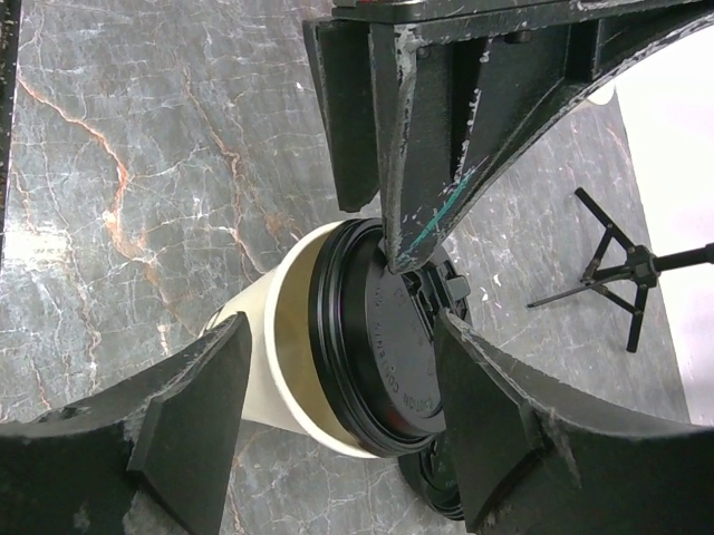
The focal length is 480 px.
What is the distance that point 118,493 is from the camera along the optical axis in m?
0.063

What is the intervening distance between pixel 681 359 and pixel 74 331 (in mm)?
696

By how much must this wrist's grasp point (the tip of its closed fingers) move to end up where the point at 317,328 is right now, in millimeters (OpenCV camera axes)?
(-8, 2, 4)

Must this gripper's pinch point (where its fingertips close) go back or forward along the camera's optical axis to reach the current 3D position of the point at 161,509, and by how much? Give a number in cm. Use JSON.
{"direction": "back", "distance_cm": 7.3}

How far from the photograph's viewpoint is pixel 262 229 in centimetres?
28.9

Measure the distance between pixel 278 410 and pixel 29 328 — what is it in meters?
0.125

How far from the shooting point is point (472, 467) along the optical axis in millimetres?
105

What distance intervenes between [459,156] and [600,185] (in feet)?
1.720

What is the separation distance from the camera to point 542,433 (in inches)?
2.69

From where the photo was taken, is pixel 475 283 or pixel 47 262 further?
pixel 475 283

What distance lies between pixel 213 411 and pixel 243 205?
19.6 centimetres

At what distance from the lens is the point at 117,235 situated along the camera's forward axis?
23.8cm

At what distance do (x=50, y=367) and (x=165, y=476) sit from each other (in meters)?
0.166

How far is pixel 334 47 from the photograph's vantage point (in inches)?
7.01

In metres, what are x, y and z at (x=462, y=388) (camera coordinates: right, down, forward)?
(0.025, 0.028, 0.114)

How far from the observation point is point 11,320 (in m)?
0.204

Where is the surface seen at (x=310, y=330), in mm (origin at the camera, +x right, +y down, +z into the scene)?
(-15, 20, 155)

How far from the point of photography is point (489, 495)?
0.306ft

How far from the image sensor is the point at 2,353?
0.652 ft

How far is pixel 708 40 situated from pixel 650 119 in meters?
0.111

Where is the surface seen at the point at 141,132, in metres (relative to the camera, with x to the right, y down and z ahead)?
(-0.117, -0.073, 0.257)

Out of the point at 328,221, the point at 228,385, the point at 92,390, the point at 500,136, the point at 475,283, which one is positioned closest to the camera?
the point at 228,385

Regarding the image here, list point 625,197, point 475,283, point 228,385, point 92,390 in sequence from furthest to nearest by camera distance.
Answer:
point 625,197 → point 475,283 → point 92,390 → point 228,385

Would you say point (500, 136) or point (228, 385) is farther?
point (500, 136)

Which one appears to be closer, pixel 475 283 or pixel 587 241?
pixel 475 283

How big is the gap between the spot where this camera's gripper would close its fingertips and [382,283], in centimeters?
2.5

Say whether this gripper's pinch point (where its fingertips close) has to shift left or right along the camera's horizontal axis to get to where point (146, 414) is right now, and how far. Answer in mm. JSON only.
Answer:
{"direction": "left", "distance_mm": 28}
